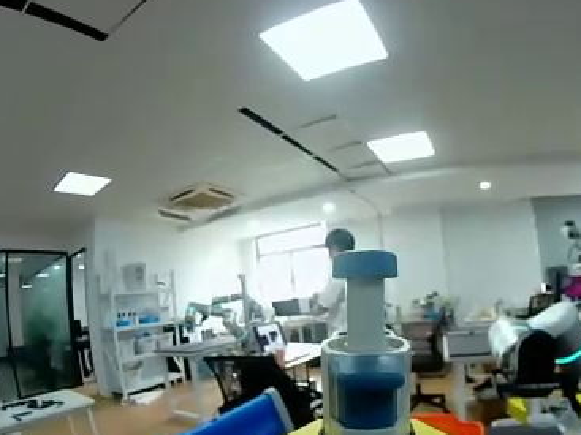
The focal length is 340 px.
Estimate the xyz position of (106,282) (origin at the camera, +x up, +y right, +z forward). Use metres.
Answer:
(-0.751, -2.717, 4.335)

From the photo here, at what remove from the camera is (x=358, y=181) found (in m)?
4.26

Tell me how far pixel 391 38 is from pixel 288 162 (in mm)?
2045

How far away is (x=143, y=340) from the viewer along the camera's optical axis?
428.6cm

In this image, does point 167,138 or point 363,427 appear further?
point 167,138

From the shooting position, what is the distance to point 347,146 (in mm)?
3365

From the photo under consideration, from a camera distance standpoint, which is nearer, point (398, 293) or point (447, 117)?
point (447, 117)

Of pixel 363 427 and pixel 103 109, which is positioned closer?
pixel 363 427

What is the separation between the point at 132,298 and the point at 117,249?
2.551 feet

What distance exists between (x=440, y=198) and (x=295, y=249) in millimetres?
2846

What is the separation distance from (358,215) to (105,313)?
14.302ft

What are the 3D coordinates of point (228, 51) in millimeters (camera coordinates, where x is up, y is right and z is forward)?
(1051, -427, 1909)

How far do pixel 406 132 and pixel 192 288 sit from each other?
434.2cm

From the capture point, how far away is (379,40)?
1.76 metres

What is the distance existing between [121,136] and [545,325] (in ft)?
10.24

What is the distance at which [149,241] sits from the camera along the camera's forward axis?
5195mm

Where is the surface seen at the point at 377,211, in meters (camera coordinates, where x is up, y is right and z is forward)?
(0.123, 1.435, 5.494)

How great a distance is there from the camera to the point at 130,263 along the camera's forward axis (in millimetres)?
4631

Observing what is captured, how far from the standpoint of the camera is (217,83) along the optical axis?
2.22m

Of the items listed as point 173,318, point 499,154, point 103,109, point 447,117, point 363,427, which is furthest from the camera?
point 173,318

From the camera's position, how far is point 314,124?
9.544 ft

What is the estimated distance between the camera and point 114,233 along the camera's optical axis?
469.5 centimetres

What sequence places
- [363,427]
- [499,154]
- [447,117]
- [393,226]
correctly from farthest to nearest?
[393,226] → [499,154] → [447,117] → [363,427]
